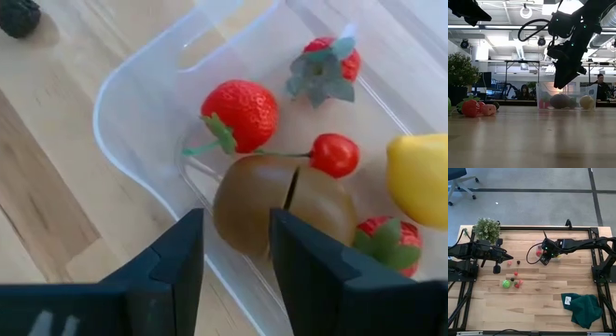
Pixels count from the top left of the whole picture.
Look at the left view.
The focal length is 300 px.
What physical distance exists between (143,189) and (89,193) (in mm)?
35

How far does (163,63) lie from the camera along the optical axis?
0.19 meters

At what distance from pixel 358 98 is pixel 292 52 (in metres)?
0.05

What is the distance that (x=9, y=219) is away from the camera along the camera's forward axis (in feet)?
0.61

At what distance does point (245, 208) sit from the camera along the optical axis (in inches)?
5.29

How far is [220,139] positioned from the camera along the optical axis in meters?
0.15

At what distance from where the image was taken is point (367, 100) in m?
0.18

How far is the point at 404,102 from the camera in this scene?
0.602 ft

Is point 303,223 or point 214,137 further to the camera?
point 214,137

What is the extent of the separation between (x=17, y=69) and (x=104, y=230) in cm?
12.3

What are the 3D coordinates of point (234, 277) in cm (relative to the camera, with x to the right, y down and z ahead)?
(0.6, 6.4, 17.8)

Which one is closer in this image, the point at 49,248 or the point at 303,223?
the point at 303,223

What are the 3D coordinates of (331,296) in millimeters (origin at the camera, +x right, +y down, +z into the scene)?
(22, 27, 64)

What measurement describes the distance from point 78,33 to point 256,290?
0.20 m

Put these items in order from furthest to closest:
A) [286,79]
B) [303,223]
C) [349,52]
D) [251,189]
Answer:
[286,79]
[349,52]
[251,189]
[303,223]

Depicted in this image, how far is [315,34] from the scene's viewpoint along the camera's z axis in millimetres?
190

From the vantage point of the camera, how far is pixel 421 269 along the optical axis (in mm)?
173
